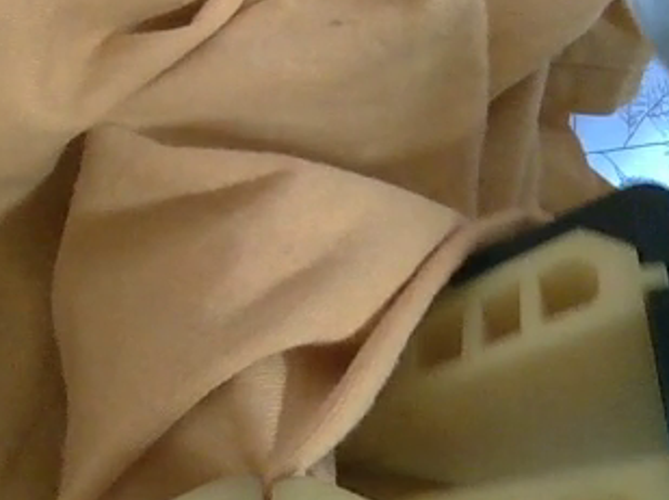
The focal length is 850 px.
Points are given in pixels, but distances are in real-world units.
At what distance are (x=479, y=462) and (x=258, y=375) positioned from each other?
50 mm

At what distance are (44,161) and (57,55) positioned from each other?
17 millimetres

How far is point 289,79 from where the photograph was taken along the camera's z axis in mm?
144

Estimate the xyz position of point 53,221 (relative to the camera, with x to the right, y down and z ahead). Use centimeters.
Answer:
(-4.7, -0.5, 13.8)

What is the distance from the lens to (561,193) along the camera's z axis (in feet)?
0.68

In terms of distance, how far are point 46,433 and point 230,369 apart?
0.05 meters

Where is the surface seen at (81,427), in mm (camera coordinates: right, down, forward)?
(-34, 24, 112)

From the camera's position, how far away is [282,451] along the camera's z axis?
101 millimetres

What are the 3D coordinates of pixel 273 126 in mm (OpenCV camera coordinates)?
(-11, -21, 143)

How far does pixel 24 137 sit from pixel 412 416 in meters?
0.07

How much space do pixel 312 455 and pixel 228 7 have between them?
3.19 inches

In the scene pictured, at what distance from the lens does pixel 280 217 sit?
0.12 m

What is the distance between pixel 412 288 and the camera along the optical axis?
12.4cm

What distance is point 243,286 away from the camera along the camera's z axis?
113 millimetres

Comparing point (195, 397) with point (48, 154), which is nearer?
point (195, 397)

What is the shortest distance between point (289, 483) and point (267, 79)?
3.02 inches

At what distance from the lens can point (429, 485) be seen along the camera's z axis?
144 millimetres

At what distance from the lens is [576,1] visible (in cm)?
17.1

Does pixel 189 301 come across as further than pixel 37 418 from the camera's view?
No

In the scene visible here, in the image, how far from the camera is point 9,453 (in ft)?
0.43

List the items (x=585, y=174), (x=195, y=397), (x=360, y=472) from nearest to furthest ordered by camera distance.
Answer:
(x=195, y=397) < (x=360, y=472) < (x=585, y=174)

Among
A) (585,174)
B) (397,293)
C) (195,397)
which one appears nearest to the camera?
(195,397)
